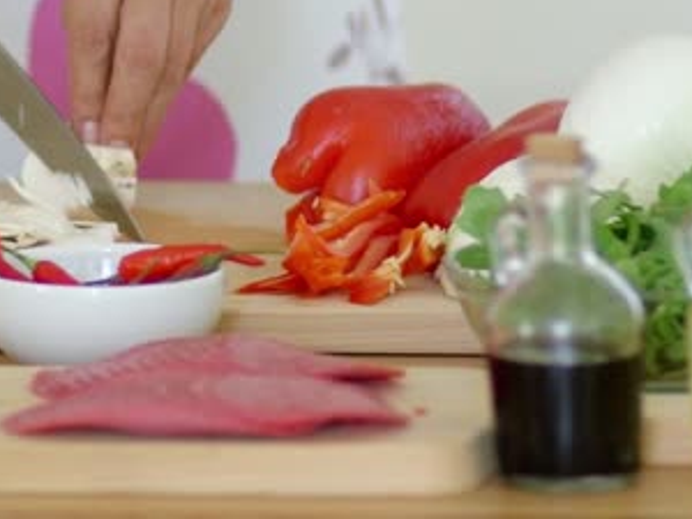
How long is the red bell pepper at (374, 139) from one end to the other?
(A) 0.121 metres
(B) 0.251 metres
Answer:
(A)
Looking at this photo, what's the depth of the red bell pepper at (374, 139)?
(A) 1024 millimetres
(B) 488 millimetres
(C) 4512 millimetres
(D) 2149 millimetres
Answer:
(D)
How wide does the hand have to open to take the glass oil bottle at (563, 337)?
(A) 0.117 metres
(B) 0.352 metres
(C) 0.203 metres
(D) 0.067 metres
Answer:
(D)
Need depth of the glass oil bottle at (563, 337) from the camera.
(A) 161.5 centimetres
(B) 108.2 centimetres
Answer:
(A)
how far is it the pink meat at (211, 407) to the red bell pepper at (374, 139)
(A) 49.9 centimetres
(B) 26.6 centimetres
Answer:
(A)
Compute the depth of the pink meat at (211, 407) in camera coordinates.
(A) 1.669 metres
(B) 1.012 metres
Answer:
(A)
